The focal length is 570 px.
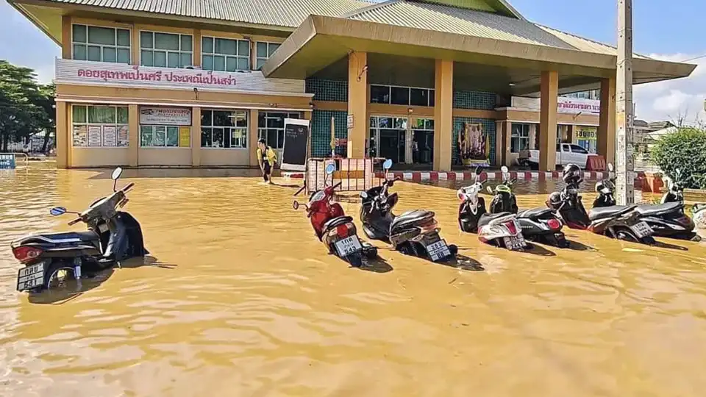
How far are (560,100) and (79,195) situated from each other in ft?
82.3

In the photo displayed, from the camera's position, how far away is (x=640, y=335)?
3787 mm

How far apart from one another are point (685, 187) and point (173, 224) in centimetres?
1094

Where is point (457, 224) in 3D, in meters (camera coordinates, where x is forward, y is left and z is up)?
(8.59, -1.58, -0.40)

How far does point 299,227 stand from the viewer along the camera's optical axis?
26.6ft

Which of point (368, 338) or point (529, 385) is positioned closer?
point (529, 385)

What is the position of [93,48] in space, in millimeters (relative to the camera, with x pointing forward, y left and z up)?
(21812, 9989, 5778)

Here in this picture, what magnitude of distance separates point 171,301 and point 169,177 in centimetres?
1399

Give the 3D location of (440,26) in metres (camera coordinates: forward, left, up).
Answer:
(17.17, -2.64, 5.19)

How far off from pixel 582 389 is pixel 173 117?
22.0m

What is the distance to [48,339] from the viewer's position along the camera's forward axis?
360cm

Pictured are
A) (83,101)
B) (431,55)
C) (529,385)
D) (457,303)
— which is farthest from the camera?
(83,101)

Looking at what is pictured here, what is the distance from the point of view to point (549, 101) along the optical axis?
67.5 ft

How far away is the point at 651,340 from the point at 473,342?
1171mm

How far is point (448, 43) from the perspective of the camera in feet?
53.9

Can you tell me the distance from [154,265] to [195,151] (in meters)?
18.2

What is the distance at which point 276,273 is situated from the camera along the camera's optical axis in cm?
538

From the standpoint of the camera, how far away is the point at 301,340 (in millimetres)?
3641

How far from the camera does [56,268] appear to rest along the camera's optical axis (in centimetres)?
465

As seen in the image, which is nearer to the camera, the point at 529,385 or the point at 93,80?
the point at 529,385

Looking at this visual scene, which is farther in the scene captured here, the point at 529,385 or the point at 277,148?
the point at 277,148

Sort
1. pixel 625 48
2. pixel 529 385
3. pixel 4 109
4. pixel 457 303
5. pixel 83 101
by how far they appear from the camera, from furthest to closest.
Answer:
pixel 4 109, pixel 83 101, pixel 625 48, pixel 457 303, pixel 529 385

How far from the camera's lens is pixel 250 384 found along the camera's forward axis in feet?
9.85
